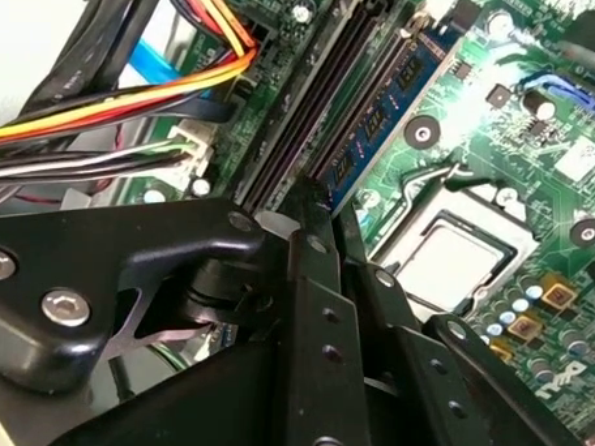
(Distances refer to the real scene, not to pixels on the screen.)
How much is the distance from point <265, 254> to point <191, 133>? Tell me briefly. Around 55 mm, point to point.
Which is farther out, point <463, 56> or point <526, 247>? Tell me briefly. Point <526, 247>, I'd say.
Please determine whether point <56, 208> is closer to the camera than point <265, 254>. No
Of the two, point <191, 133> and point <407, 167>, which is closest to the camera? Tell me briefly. Point <191, 133> sits closer.
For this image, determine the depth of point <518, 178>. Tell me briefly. About 184 mm from the camera.
